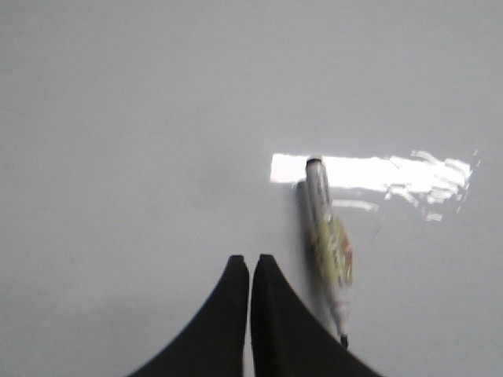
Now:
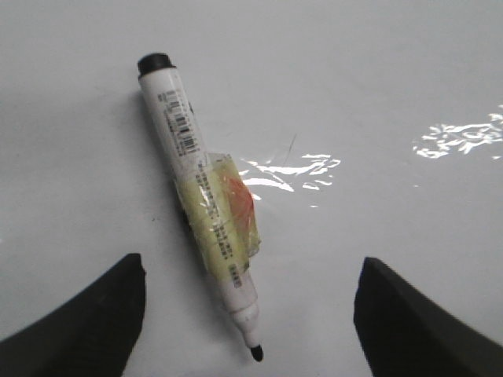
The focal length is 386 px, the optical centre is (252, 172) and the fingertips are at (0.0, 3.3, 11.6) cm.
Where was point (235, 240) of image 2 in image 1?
[343, 262]
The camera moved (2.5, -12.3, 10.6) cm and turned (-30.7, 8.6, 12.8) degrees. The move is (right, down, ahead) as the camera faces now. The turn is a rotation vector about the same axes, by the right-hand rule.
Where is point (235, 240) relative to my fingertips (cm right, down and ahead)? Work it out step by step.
In image 1: (343, 262)
Lens distortion: small
With the camera's turn undone = (343, 262) rotated by (30.7, -8.6, -12.8) degrees = (279, 35)
Shift in y = 35 - 240 = -205 px
Pixels from centre = 35 - 172 = -137 px
Depth = (focal length · move down - pixels from centre · move ahead) / shift = (386 · (-12.3) - (-137) · 10.6) / (-205) = (-4747.8 - (-1452.2)) / (-205) = -3295.6 / (-205) = 16.1 cm
Right of the camera = (x - centre x) · depth / focal length = (235 - 252) · 16.1 / 386 = -0.7 cm
Down from the camera = (y - centre y) · depth / focal length = (240 - 172) · 16.1 / 386 = 2.8 cm
Offset = (right, down, depth) - fingertips = (-0.7, 2.8, 16.1) - (0.0, 3.3, 11.6) = (-0.7, -0.5, 4.5) cm
If I closed now, would that point be between the fingertips? no
